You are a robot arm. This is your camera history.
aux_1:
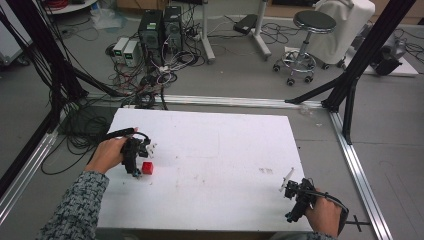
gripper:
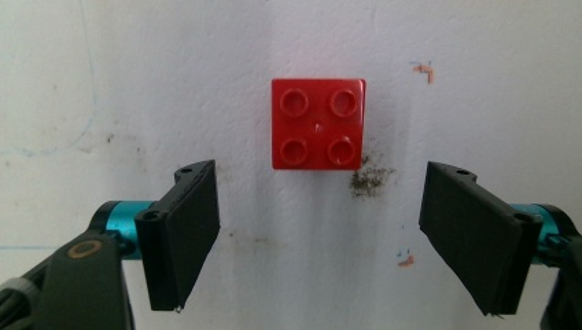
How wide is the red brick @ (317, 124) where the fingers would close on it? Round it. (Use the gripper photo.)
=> 3 cm.
